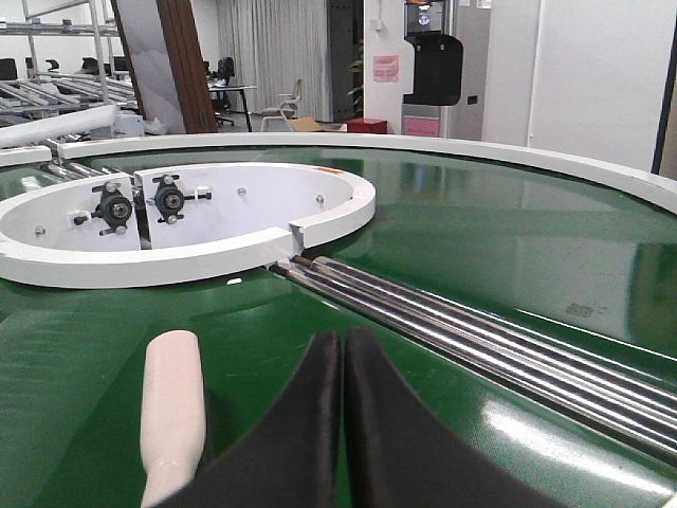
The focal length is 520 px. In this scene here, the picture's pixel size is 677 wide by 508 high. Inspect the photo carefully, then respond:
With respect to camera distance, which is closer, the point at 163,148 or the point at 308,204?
the point at 308,204

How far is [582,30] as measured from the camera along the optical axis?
313.8 cm

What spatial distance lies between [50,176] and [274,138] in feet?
2.239

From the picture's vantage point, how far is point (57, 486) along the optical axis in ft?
1.112

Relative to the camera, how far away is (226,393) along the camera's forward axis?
0.430 meters

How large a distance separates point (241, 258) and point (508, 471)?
409mm

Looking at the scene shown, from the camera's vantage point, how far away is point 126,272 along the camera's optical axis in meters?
0.613

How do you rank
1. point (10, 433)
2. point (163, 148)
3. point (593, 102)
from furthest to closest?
1. point (593, 102)
2. point (163, 148)
3. point (10, 433)

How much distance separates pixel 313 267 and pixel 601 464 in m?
0.418

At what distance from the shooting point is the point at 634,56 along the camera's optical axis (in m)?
2.991

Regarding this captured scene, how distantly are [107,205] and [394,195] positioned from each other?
561mm

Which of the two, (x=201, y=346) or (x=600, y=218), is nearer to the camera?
(x=201, y=346)

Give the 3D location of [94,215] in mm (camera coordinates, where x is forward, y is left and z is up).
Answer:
(1007, 468, 38)

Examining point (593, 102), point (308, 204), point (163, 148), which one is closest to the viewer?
point (308, 204)

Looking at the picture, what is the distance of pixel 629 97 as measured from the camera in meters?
3.056

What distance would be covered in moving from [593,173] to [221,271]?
0.855m

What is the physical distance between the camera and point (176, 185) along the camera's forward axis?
112.6 centimetres

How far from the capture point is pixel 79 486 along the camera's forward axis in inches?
13.33

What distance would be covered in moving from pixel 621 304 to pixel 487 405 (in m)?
0.261

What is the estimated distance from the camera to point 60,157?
1.445 meters

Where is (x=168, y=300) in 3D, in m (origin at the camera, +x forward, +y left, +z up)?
(0.595, 0.193, -0.074)

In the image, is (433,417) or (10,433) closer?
(433,417)

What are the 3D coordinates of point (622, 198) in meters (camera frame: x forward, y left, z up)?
(0.986, -0.529, 0.068)
